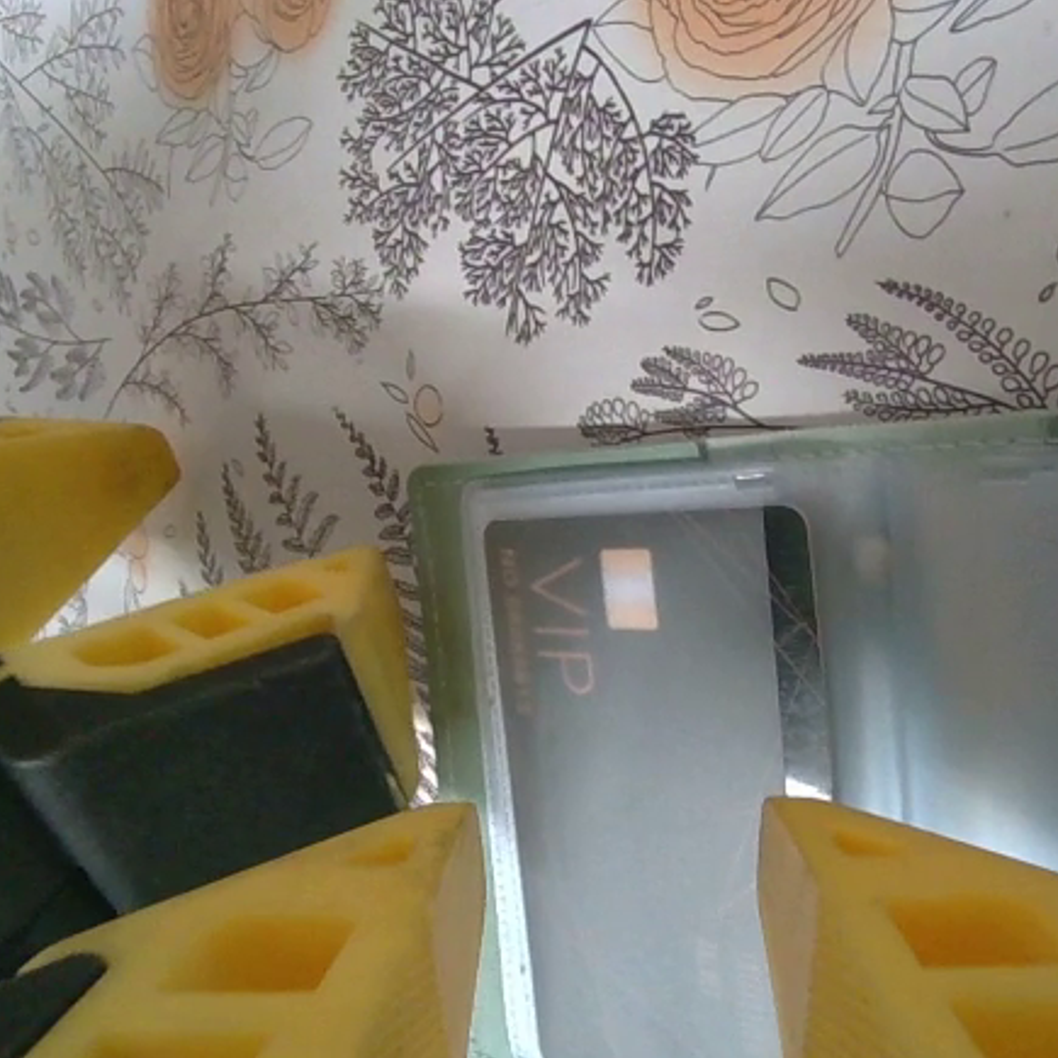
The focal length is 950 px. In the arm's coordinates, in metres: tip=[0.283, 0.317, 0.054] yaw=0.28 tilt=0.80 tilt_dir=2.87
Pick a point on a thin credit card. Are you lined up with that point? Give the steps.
Thin credit card: pixel (665, 706)
Where the gripper would land if it went straight down: (813, 745)
Gap right in the picture ≈ -0.023 m
Gap up in the picture ≈ 0.001 m
Picture right, in the arm's axes = (cos(yaw), sin(yaw)) = (cos(0.28), sin(0.28)) = (0.961, 0.276)
Picture up, in the arm's axes = (-sin(yaw), cos(yaw)) = (-0.276, 0.961)
Move = gap right × picture right + gap up × picture up = -0.023 × (0.961, 0.276) + 0.001 × (-0.276, 0.961) = (-0.022, -0.005) m
Target = tip + move = (0.283, 0.317) + (-0.022, -0.005) = (0.261, 0.312) m
Length of the move = √((-0.022)² + (-0.005)²) = 0.023 m
Lined up (within 0.02 m)? 0.023 ≥ 0.02, so no
